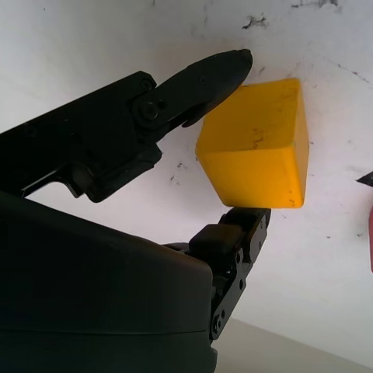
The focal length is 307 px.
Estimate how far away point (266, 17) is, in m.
0.129
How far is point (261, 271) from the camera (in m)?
0.394
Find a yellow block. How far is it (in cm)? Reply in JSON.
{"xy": [256, 144], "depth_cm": 13.4}
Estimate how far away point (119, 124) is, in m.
0.086
